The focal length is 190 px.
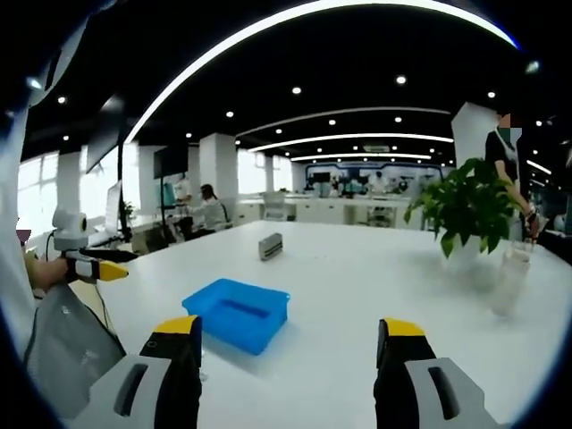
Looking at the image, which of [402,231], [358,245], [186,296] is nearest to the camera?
[186,296]

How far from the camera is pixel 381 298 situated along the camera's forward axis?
14.19 inches

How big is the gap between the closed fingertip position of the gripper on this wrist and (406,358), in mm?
83

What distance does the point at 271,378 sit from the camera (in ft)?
0.629

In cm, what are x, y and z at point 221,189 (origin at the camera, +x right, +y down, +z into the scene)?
(-147.2, -84.6, 387.4)

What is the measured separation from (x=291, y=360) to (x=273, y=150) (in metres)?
5.432

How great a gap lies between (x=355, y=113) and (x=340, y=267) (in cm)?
408.2

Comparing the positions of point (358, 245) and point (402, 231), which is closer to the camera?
point (358, 245)

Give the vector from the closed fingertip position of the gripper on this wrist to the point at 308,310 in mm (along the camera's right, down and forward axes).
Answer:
(36, 104, 225)

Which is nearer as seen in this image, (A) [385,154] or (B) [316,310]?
(B) [316,310]

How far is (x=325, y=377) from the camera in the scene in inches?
7.43

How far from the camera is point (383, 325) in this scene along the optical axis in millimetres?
118

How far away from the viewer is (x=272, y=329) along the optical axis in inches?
10.53

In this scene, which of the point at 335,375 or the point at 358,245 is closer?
the point at 335,375

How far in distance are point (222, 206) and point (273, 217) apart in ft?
3.474

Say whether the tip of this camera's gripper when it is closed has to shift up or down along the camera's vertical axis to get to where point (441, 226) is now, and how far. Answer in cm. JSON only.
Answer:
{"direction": "up", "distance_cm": 6.5}

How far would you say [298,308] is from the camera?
1.174 ft

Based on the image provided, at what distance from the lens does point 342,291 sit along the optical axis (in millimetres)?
408

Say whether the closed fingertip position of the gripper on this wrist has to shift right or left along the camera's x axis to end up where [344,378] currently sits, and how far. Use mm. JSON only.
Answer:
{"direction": "right", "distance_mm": 70}

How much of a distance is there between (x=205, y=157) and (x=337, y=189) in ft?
11.658

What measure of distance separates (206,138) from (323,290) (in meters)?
4.461

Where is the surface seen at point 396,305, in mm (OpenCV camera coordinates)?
(225, 162, 325)

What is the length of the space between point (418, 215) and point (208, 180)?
4049mm

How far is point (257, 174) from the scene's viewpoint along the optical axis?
513.8cm

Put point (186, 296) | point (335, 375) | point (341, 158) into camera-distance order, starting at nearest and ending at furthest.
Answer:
point (335, 375)
point (186, 296)
point (341, 158)

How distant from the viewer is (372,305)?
1.122 ft

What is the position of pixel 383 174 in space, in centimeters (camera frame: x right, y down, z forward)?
(267.5, -149.3, 467.7)
